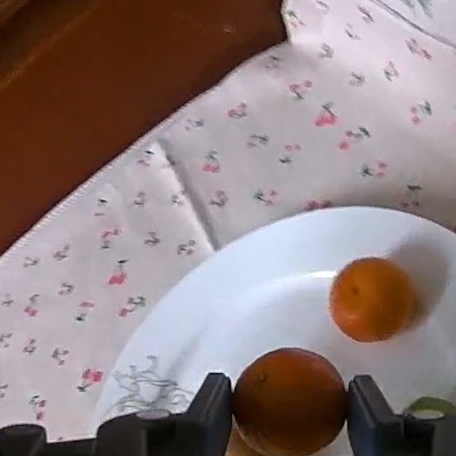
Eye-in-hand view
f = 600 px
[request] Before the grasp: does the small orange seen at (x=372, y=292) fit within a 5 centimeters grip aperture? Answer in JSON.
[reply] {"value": true}
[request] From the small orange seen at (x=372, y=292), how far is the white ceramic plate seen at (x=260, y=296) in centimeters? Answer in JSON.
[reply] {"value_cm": 7.4}
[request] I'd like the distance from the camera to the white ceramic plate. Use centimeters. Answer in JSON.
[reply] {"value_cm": 28.3}
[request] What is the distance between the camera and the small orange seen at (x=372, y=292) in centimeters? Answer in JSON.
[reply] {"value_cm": 22.4}
